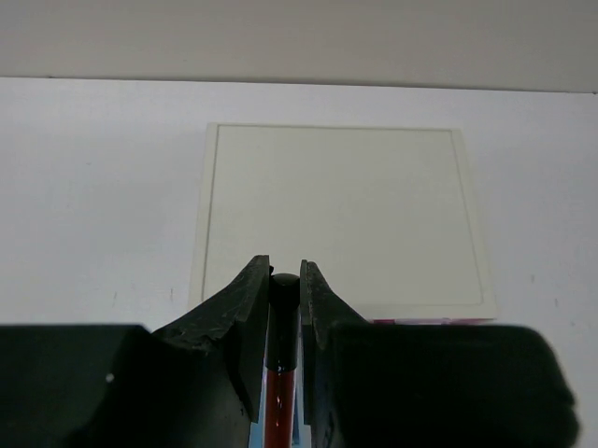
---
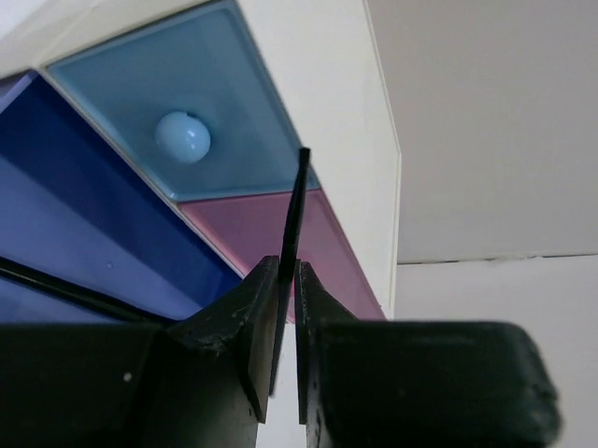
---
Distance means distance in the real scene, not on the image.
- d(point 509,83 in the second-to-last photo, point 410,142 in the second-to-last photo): 35.9 centimetres
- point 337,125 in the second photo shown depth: 16.8 centimetres
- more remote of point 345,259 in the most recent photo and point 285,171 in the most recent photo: Point 345,259 in the most recent photo
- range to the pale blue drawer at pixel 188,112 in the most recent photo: 12.7 centimetres
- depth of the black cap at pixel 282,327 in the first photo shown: 14.2 centimetres
